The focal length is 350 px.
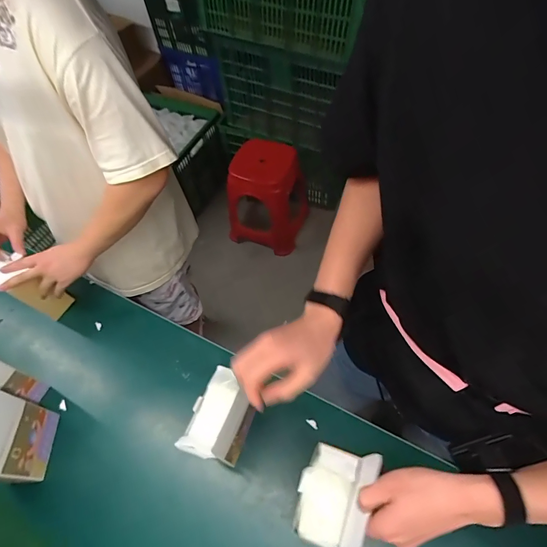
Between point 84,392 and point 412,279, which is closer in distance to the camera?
point 412,279

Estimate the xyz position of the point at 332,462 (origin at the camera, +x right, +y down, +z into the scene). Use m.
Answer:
(0.084, 0.271, 0.506)

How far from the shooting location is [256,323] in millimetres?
1740

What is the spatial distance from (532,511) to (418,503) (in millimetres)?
104

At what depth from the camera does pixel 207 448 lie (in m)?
0.51

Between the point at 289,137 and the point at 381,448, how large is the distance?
51.65 inches

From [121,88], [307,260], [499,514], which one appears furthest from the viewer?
[307,260]

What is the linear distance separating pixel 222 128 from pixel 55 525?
1.63 metres

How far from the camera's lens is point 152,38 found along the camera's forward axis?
2080 mm

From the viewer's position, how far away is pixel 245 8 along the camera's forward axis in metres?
1.25

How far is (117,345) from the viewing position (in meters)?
0.81

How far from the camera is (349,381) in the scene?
0.67 m

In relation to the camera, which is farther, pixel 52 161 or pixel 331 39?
pixel 331 39

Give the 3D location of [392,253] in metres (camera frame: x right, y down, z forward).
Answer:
(0.148, -0.024, 0.438)

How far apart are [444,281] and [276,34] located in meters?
1.20

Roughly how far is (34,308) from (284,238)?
47.86 inches

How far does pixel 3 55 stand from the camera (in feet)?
1.74

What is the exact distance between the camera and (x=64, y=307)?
863 mm

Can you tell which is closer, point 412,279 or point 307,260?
point 412,279

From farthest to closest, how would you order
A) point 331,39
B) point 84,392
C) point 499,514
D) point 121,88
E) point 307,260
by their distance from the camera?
point 307,260, point 331,39, point 84,392, point 121,88, point 499,514

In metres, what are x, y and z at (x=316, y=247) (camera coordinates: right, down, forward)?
(0.233, -0.143, 1.911)

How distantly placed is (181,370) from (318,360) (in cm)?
42.5

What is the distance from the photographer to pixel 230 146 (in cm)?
185.0
